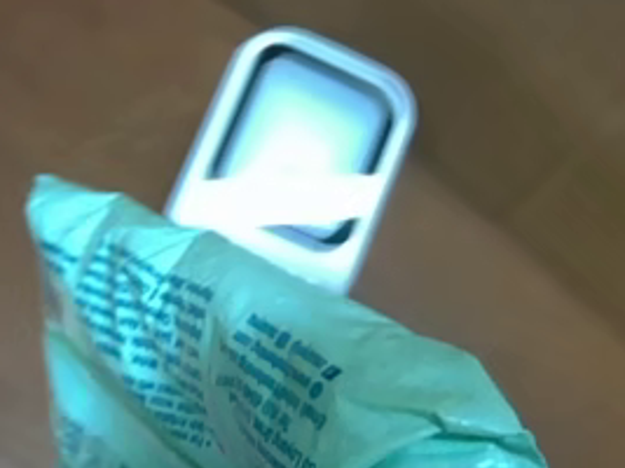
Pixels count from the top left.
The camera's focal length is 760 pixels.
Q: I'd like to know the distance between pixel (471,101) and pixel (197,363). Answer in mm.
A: ~341 mm
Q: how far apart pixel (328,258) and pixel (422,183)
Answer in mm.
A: ~135 mm
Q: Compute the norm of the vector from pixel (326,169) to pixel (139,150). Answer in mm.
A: ~119 mm
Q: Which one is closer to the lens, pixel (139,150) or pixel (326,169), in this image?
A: pixel (326,169)
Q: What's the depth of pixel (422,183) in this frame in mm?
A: ~454 mm
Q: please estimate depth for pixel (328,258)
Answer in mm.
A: ~339 mm
